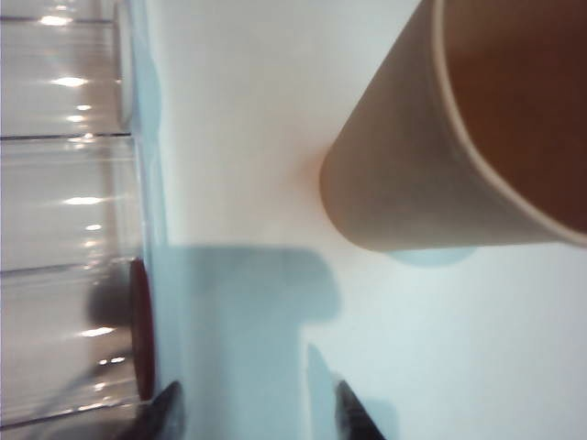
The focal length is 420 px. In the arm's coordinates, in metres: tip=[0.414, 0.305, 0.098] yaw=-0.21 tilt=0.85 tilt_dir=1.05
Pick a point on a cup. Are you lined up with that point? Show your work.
Cup: pixel (459, 150)
Where the gripper would land, going straight down: (225, 362)
Gap right in the image ≈ 0.025 m
Gap up in the image ≈ 0.043 m
Image right, in the arm's axes = (cos(yaw), sin(yaw)) = (cos(-0.21), sin(-0.21)) = (0.978, -0.208)
Image up, in the arm's axes = (-sin(yaw), cos(yaw)) = (0.208, 0.978)
Move = gap right × image right + gap up × image up = 0.025 × (0.978, -0.208) + 0.043 × (0.208, 0.978) = (0.033, 0.037) m
New position = tip + move = (0.414, 0.305) + (0.033, 0.037) = (0.447, 0.342) m
Length of the move = √(0.033² + 0.037²) = 0.050 m
Lined up (within 0.02 m)? 0.050 ≥ 0.02, so no
